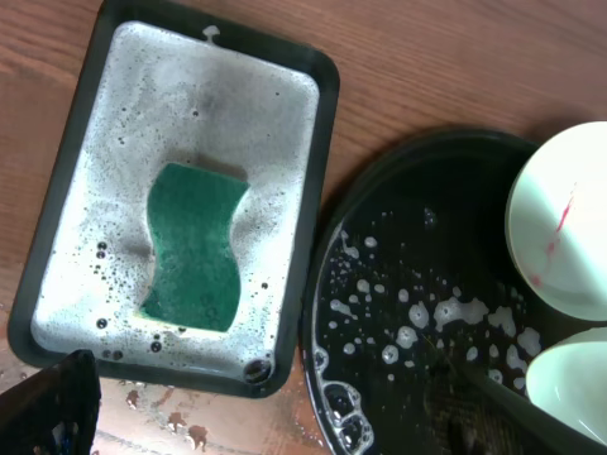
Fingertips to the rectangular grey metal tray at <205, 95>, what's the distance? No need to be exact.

~28 cm.

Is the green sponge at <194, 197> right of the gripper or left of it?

Left.

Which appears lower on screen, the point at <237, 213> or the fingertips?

The fingertips.

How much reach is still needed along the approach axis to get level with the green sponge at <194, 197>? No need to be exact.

~20 cm.

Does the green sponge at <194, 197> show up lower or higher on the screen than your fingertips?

Higher.

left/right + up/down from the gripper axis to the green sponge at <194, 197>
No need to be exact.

Left 5 cm, down 4 cm.

